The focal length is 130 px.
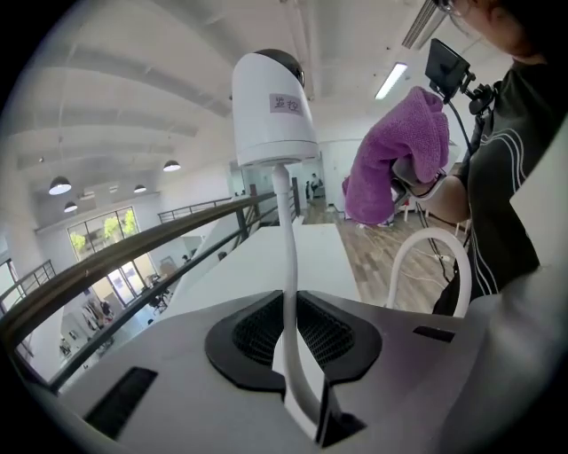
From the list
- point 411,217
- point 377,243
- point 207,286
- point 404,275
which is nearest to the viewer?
point 207,286

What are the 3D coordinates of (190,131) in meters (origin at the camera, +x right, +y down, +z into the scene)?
(-3.593, -3.431, 3.639)

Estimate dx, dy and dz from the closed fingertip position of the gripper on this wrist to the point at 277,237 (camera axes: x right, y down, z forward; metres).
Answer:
(-0.088, 0.029, 0.814)

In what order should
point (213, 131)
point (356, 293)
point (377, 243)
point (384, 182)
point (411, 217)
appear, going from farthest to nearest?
point (213, 131) → point (411, 217) → point (377, 243) → point (356, 293) → point (384, 182)

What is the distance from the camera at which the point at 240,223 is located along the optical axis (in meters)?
1.089

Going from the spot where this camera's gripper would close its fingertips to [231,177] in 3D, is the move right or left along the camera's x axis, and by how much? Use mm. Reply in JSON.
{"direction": "left", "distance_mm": 2255}

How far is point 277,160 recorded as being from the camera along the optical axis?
4.33 inches

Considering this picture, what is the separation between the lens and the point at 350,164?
11.817ft

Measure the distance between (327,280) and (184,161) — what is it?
6.934 metres

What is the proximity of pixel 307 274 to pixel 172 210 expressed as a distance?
312.93 inches

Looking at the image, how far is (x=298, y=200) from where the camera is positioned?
13.151 ft

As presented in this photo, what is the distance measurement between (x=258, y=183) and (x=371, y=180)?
6.567m

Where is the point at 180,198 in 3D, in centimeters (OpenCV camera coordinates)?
(-516.3, -130.4, 531.9)

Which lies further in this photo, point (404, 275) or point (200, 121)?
point (200, 121)

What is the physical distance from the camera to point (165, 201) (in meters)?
5.591

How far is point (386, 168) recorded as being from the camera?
0.303 ft

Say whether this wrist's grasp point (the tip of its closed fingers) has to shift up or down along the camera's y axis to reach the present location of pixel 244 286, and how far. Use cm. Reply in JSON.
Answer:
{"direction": "down", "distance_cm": 18.3}

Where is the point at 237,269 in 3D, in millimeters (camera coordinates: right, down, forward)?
(-243, 207, 594)

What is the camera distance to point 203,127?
3.813 metres

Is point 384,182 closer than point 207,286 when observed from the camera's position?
Yes

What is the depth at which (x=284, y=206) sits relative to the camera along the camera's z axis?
12.1 cm

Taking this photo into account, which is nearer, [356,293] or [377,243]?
[356,293]

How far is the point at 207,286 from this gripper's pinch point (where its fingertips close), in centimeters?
54.0

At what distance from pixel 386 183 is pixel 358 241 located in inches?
106.40

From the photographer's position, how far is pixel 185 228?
1.820 ft

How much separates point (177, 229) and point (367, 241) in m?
2.773

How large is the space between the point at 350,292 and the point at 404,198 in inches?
13.30
